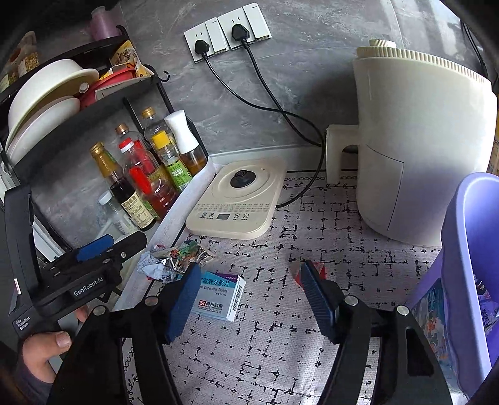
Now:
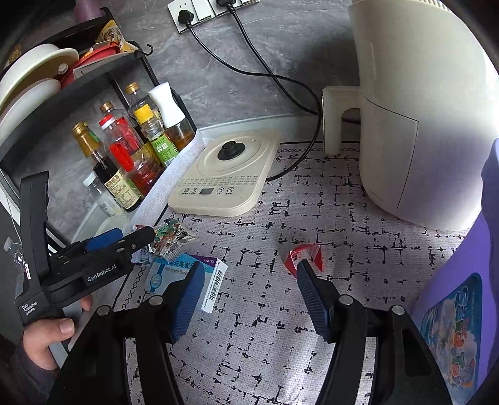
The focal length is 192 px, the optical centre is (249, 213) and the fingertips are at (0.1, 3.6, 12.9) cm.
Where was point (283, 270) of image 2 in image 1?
[294, 284]
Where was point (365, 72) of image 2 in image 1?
[364, 118]
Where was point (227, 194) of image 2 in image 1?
[243, 220]
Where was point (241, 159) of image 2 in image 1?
[252, 188]
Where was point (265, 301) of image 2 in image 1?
[279, 310]
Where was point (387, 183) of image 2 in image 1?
[378, 210]
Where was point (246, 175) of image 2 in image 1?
[259, 203]
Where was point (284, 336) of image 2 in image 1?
[296, 337]
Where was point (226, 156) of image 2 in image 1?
[239, 184]
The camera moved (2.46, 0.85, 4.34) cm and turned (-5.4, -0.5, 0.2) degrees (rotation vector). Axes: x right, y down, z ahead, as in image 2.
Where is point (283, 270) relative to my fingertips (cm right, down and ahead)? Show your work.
In image 1: (294, 284)
Lens distortion: too large to triangulate
Depth by eye: about 20.6 cm
Right of the camera: about 3.9 cm
Down from the camera: about 6.4 cm
From the fingertips = (right, down, depth) - fingertips = (3.9, 6.4, 20.6) - (0.1, 3.6, 12.9) = (3.8, 2.8, 7.7) cm
If I closed now, would that point be between the fingertips? no
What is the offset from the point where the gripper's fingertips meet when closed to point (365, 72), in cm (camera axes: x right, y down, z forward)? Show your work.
In image 1: (364, 118)
Lens distortion: too large to triangulate
Depth by eye: about 12.1 cm
Right of the camera: about 11.3 cm
Down from the camera: about -13.7 cm
From the fingertips = (right, down, depth) - fingertips = (11.3, -13.7, 12.1) - (0.1, 3.6, 12.9) = (11.2, -17.3, -0.8) cm
If I closed now, would that point be between the fingertips? no
